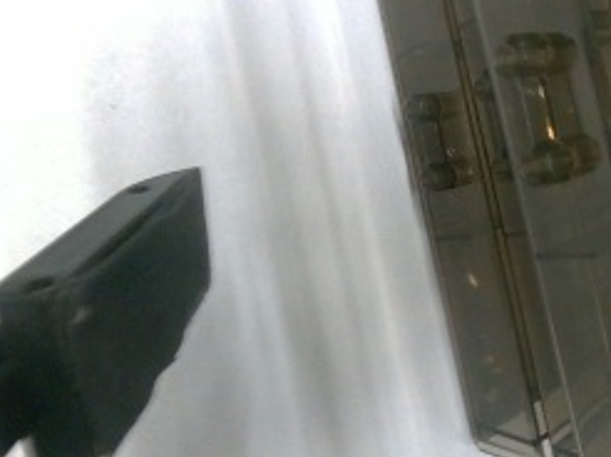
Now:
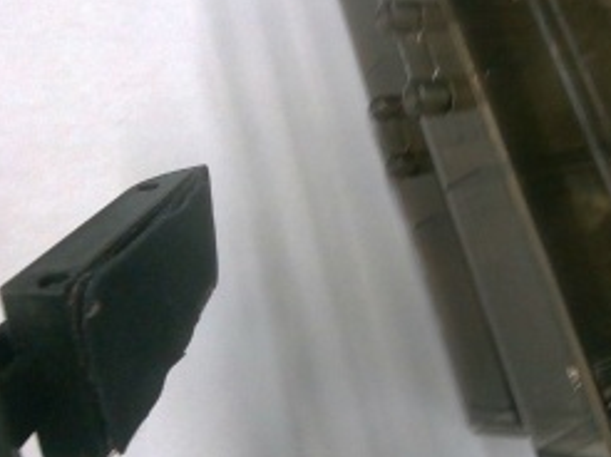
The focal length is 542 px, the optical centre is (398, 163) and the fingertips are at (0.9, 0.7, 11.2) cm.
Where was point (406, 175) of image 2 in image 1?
[441, 188]
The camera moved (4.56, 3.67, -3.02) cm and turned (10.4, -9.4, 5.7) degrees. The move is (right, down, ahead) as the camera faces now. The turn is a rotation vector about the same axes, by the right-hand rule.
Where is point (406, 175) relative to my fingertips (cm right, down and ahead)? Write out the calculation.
Same point in image 1: (441, 188)
Lens distortion: small
With the camera's turn undone = (441, 188) rotated by (-10.4, 9.4, -5.7) degrees = (542, 281)
Parallax in x = 542 - 406 = 136 px
Pixels from centre = 542 - 398 = 144 px
Depth = (focal length * move right - pixels from centre * move ahead) / parallax = (542 * 4.56 - 144 * (-3.02)) / 136 = (2471.52 - (-434.88)) / 136 = 2906.4 / 136 = 21.4 cm
Right of the camera = (x - centre x) * depth / focal length = (406 - 398) * 21.4 / 542 = 0.3 cm
Down from the camera = (y - centre y) * depth / focal length = (175 - 163) * 21.4 / 542 = 0.5 cm
From the fingertips = (right, down, depth) - fingertips = (0.3, 0.5, 21.4) - (0.9, 0.7, 11.2) = (-0.6, -0.2, 10.2) cm
Between the fingers? no
